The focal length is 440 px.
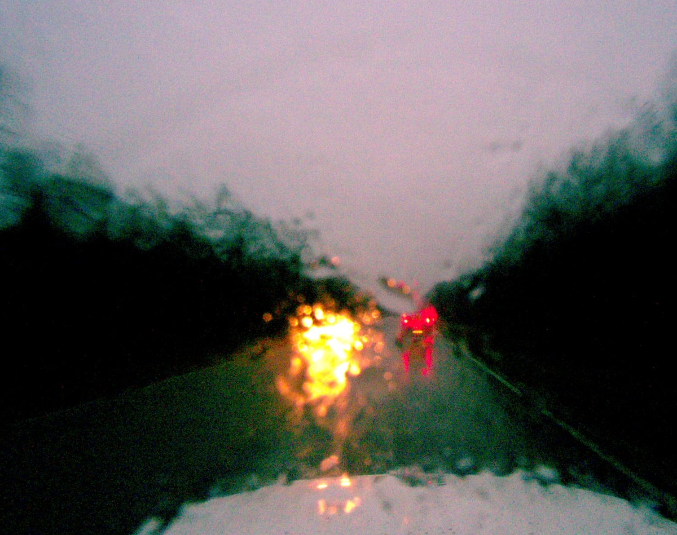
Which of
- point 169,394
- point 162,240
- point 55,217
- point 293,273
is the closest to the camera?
point 169,394

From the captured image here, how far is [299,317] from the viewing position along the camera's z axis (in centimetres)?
4195

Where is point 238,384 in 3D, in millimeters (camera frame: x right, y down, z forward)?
(-2111, 2514, 9641)

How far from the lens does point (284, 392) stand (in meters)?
8.37

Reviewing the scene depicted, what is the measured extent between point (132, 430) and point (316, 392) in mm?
3094

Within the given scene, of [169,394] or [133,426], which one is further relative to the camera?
[169,394]

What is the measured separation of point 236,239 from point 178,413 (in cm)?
2849

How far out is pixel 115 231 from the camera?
2134 cm

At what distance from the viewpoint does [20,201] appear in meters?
16.4

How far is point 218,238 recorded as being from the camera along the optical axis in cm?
2628

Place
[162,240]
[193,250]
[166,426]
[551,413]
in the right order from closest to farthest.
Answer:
1. [551,413]
2. [166,426]
3. [162,240]
4. [193,250]

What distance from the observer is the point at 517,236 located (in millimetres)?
25561

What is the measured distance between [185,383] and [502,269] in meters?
25.2

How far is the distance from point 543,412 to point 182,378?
8511 mm

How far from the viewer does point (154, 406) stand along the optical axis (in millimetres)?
7683

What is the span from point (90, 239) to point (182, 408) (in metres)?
10.2

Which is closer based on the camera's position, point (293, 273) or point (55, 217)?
point (55, 217)

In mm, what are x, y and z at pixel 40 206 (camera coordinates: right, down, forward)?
(-8421, -1631, 14239)

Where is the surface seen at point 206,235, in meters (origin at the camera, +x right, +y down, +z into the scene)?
(-6.57, -1.52, 24.00)

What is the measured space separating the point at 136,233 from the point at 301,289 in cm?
2335

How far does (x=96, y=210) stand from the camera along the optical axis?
16343mm

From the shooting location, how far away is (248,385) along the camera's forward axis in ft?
31.3

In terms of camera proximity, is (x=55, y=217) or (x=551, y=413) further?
(x=55, y=217)
